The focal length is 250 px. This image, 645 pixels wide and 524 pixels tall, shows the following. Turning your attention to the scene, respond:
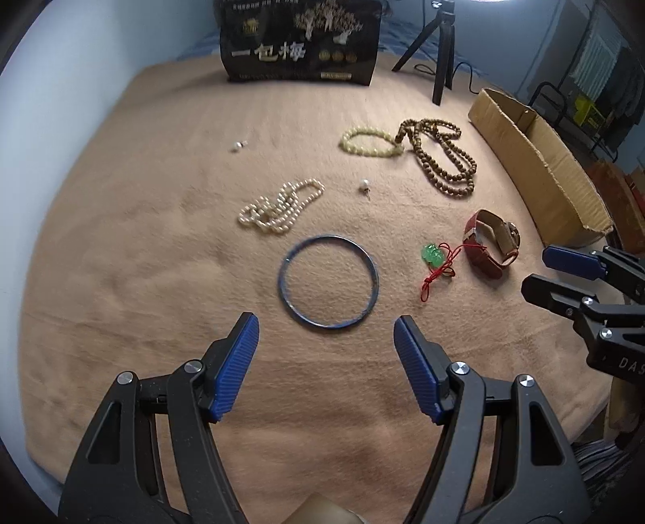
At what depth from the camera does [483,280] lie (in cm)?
18.0

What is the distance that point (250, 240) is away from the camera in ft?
0.596

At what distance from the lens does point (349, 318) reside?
0.163 metres

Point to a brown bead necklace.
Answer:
[441,155]

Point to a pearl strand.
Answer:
(279, 206)

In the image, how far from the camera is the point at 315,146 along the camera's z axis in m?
0.233

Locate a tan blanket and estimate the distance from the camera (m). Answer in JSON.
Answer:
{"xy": [120, 250], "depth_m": 0.167}

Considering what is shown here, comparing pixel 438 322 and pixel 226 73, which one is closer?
pixel 438 322

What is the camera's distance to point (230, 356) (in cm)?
8.2

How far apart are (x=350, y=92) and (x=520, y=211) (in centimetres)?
27.4

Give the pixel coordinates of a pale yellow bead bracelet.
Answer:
(369,141)

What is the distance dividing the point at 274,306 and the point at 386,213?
0.381 feet

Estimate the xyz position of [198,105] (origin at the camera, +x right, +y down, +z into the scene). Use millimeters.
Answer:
(-174, -209, 268)

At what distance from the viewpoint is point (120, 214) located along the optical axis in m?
0.182

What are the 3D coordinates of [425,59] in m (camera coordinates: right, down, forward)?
(0.281, -0.540, 0.482)

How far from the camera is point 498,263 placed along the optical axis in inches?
6.78

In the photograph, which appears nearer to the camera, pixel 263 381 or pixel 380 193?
pixel 263 381

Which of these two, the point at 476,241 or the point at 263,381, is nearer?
the point at 263,381

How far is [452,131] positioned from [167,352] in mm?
399

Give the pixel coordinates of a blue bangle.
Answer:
[329,281]

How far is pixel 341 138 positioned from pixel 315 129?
0.113 feet

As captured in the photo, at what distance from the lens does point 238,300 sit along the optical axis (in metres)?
0.162
